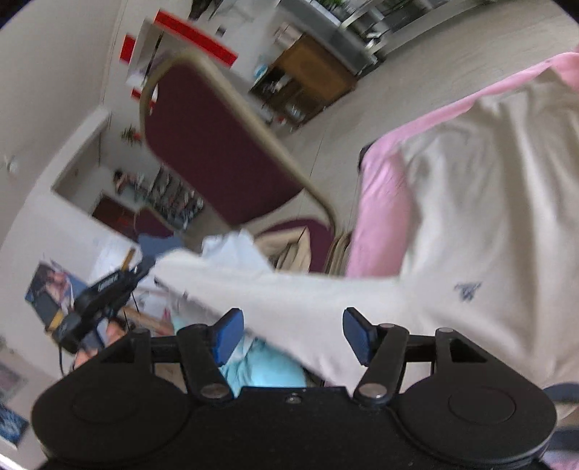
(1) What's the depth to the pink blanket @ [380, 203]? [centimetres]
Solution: 51.3 centimeters.
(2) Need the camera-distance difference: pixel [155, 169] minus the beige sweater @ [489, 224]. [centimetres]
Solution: Pixel [155, 169] is farther by 372.6 centimeters.
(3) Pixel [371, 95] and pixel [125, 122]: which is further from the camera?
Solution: Pixel [125, 122], by depth.
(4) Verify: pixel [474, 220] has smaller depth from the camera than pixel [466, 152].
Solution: Yes.
